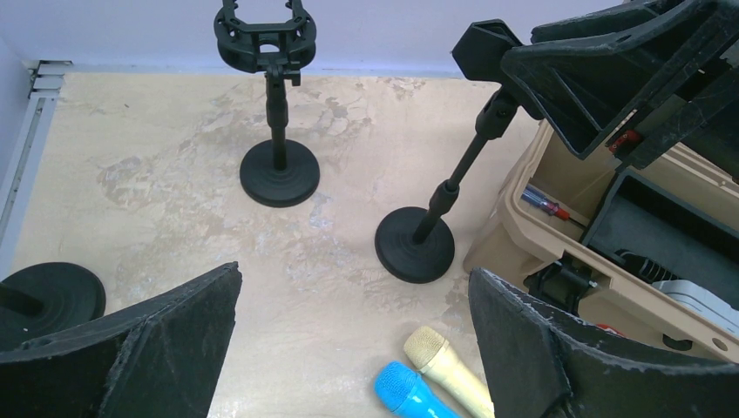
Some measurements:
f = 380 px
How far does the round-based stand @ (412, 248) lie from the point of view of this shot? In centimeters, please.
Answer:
Depth: 49.6 cm.
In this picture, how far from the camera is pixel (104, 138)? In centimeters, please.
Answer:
50.8 cm.
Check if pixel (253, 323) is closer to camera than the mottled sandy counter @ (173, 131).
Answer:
Yes.
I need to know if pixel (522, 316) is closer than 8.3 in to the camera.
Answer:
Yes.
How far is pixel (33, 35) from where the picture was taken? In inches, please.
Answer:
About 20.9 in.
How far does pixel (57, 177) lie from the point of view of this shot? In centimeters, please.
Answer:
The camera is 47.0 cm from pixel (57, 177).
